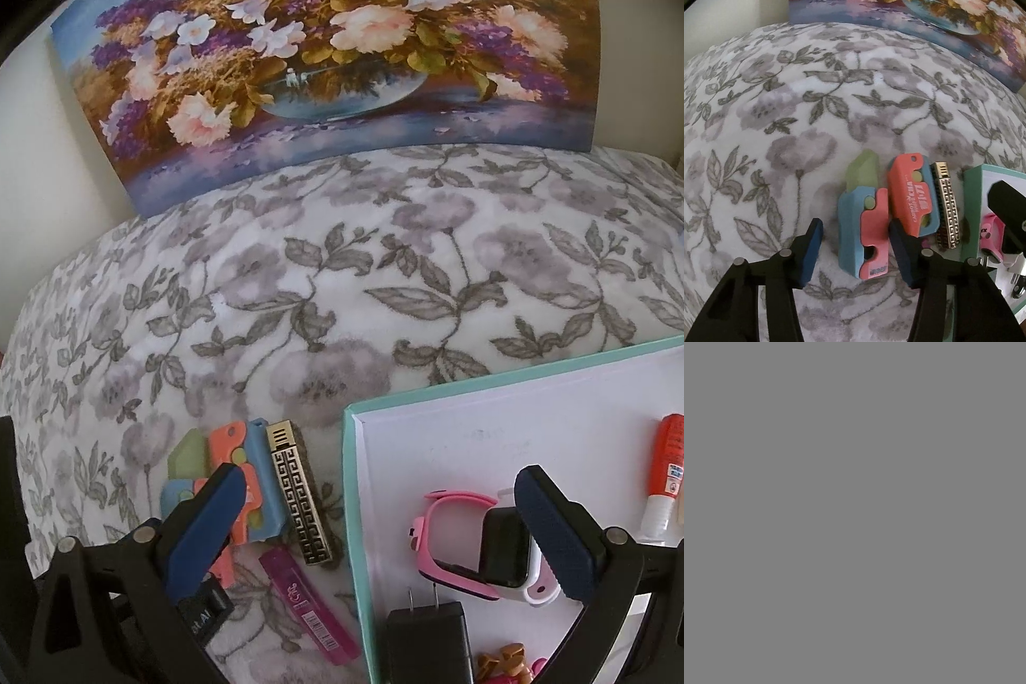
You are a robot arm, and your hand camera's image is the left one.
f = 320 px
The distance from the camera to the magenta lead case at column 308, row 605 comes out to 131 millimeters.
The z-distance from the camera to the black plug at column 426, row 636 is 96 millimeters.
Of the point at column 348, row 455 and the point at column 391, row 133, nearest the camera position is the point at column 348, row 455.
